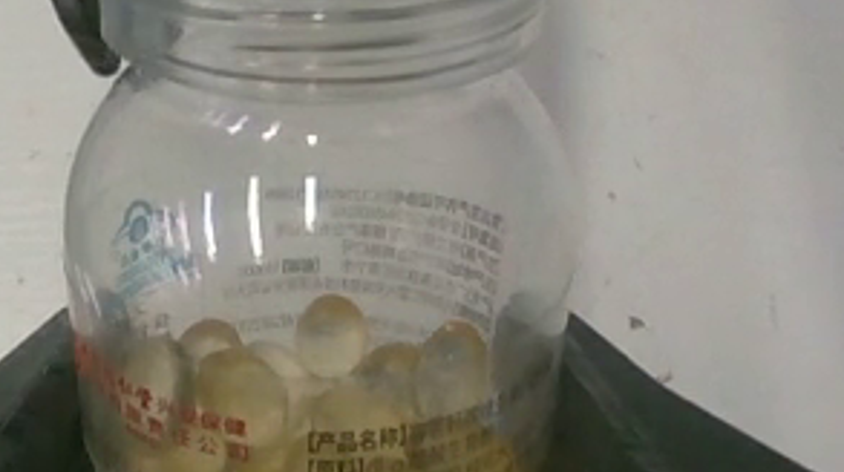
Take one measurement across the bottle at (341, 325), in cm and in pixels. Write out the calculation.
Real size ≈ 4.7 cm
Edge pixels: (73, 325), (563, 325)
Size in pixels = 563 − 73 = 490 px
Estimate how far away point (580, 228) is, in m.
0.299
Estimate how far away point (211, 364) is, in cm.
9.6
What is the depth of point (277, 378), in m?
0.095
